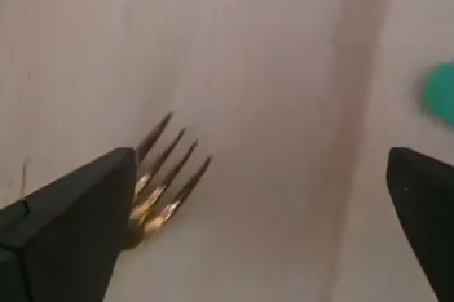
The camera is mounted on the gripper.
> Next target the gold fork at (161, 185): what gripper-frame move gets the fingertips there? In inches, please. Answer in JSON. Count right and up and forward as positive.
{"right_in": -1.2, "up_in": -0.8, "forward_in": 0.9}
